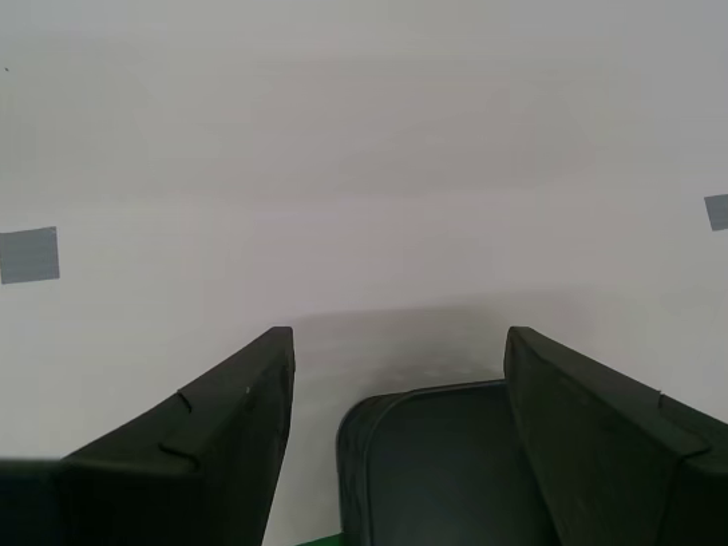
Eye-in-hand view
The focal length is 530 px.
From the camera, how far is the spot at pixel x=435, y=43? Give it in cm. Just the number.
30.6
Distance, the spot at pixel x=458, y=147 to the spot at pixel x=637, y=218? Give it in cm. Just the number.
12.5
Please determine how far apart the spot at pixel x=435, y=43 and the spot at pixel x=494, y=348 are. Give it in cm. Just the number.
17.9
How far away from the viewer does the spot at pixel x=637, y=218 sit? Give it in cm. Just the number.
32.8
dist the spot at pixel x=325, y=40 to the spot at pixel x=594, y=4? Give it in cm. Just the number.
19.0
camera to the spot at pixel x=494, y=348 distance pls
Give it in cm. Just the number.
29.3
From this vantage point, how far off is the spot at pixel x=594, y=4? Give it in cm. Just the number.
34.5
